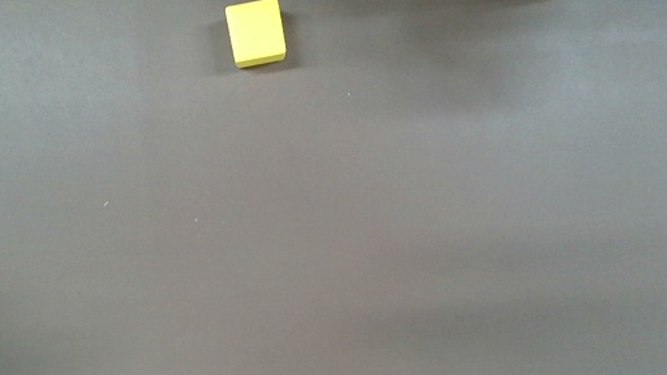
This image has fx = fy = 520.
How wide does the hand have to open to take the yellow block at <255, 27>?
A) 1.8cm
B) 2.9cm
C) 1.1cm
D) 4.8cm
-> D) 4.8cm
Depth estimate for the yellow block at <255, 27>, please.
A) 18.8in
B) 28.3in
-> A) 18.8in
